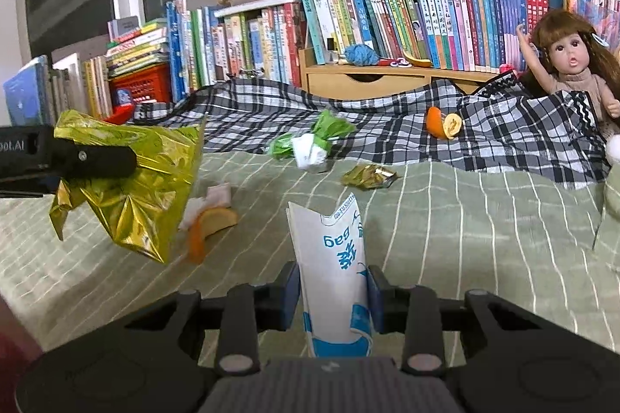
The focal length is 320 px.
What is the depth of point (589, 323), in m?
0.16
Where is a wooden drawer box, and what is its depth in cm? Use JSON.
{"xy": [378, 79], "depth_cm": 58.5}
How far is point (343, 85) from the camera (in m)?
0.61
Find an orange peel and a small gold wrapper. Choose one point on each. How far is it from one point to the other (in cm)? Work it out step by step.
Orange peel: at (437, 124), depth: about 44.9 cm
Small gold wrapper: at (370, 176), depth: about 33.9 cm
Gap across the image: about 14.1 cm
Depth gap = 44.9 - 33.9 = 11.0 cm
Straight-line distance = sqrt(gap across the image^2 + depth gap^2) = sqrt(14.1^2 + 11.0^2) = 17.9 cm
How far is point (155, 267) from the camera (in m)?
0.26
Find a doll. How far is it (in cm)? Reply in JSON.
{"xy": [569, 63], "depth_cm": 35.5}
